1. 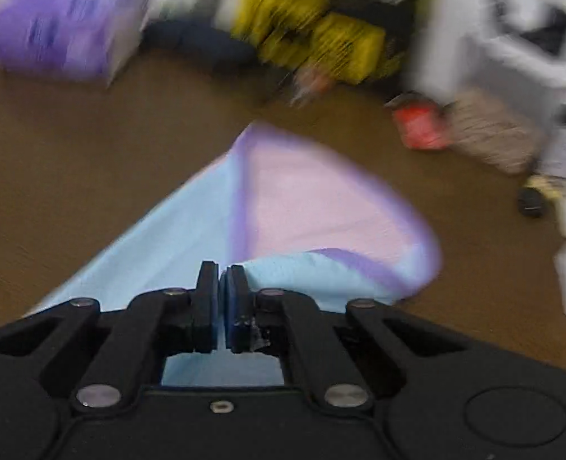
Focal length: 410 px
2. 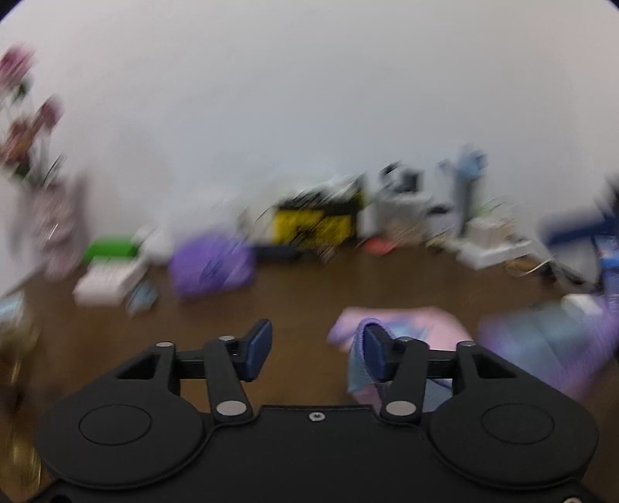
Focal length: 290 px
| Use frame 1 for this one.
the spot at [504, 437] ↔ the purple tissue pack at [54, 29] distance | 40 centimetres |
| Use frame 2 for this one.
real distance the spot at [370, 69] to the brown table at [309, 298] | 56 centimetres |
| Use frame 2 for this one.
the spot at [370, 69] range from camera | 59 centimetres |
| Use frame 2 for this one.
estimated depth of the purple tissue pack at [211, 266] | 45 centimetres |
